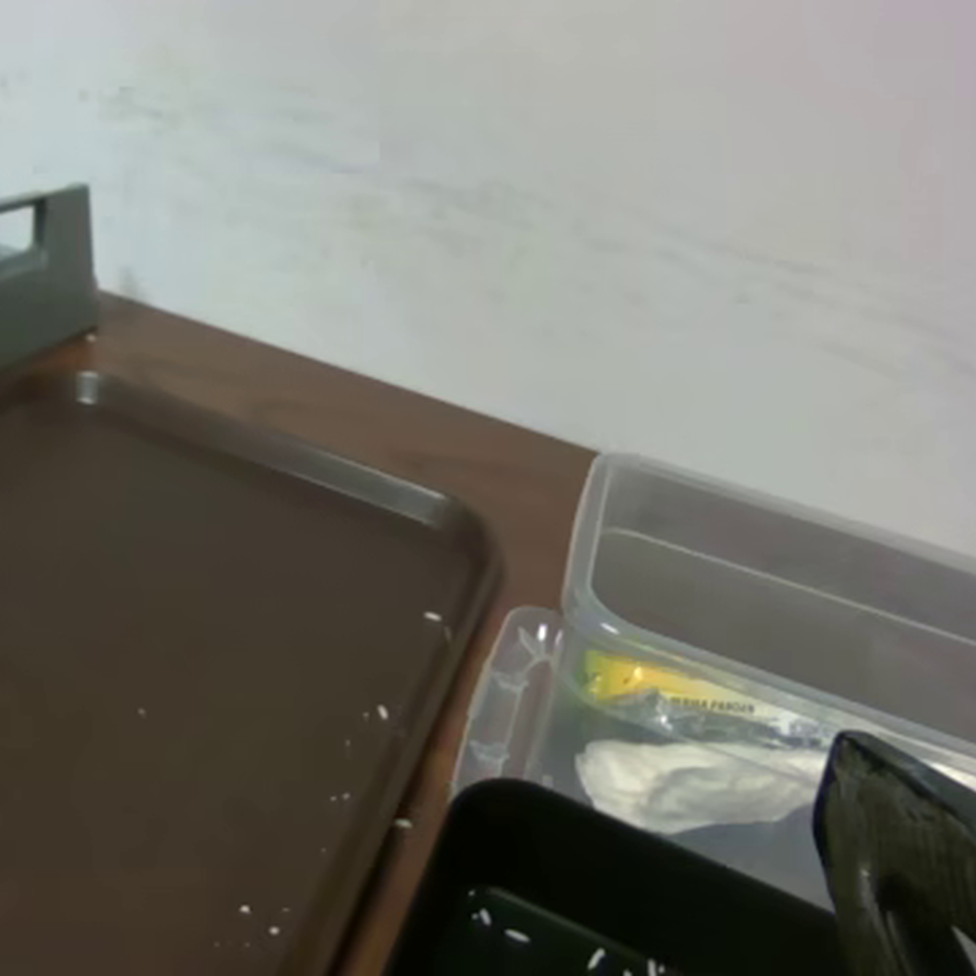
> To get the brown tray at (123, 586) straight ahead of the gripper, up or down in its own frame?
down
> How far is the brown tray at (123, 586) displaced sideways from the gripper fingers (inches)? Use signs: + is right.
-4.3
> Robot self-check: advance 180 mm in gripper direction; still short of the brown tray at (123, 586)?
yes
